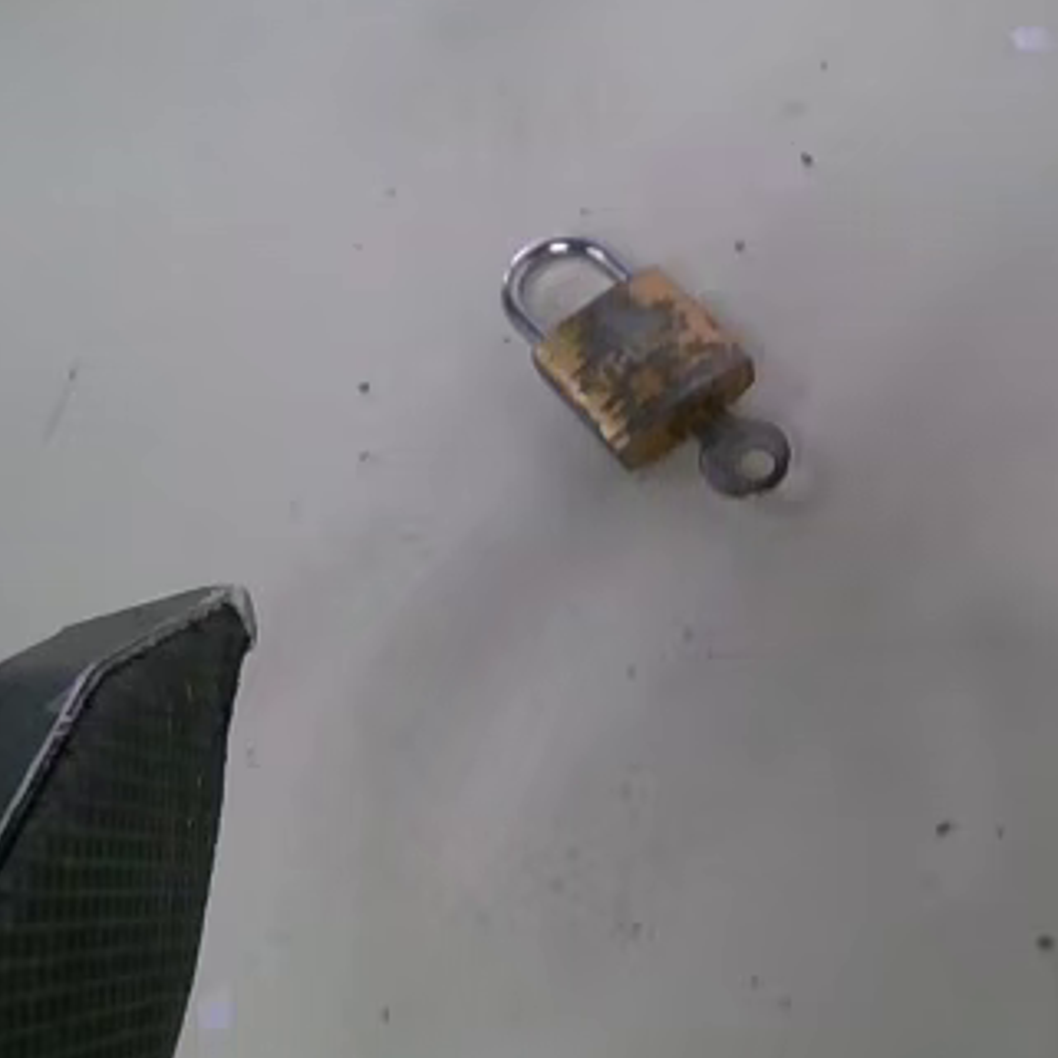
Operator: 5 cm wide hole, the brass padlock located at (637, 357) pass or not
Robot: Yes.
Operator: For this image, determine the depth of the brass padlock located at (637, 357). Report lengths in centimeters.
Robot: From where the picture was taken, the brass padlock located at (637, 357) is about 17.9 cm away.
